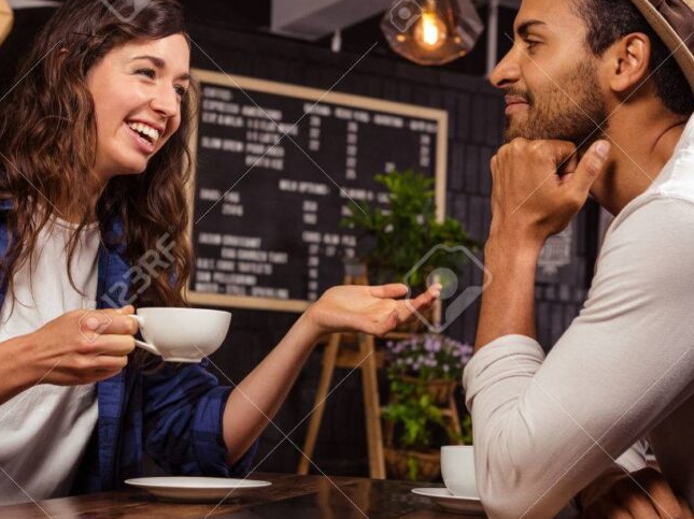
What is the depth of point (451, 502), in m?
1.41
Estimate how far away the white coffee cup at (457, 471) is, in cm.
148.6
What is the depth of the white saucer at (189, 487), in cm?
137.1
